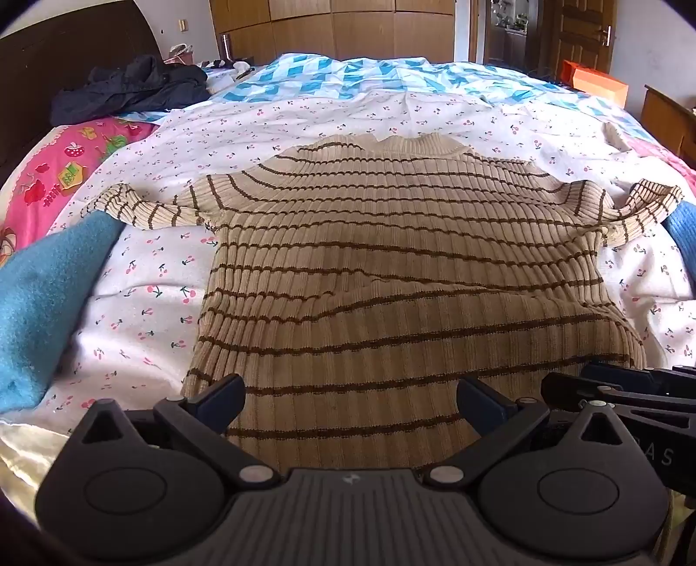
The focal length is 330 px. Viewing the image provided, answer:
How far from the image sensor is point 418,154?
0.366 meters

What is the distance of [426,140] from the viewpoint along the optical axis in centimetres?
37.2

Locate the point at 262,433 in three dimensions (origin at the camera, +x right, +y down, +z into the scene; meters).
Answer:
(-0.051, 0.076, 0.172)

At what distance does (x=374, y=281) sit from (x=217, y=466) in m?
0.174

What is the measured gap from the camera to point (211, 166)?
1.300 ft

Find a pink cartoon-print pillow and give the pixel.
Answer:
(65, 174)

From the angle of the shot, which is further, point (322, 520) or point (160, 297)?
point (160, 297)

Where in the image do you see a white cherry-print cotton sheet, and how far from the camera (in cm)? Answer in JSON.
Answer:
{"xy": [244, 126], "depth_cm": 53.3}

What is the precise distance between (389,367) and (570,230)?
0.237 metres

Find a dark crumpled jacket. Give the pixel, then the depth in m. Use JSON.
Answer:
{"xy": [131, 89], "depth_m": 0.534}

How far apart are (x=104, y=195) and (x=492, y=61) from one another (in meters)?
4.834

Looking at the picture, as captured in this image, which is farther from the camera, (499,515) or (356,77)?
(356,77)

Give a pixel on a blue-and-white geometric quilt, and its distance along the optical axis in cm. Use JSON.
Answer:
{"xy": [348, 72], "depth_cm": 79.5}

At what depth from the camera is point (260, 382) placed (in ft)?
0.622

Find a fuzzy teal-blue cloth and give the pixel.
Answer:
(44, 296)

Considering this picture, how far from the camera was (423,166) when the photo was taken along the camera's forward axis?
1.138 ft

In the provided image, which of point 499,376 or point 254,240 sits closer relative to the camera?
point 499,376

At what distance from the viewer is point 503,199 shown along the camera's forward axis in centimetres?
30.5

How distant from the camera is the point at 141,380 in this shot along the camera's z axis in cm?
20.2

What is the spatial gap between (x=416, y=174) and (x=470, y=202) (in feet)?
0.242

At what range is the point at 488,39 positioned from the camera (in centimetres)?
292.5

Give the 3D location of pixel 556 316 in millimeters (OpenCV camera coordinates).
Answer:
(129, 9, 174)
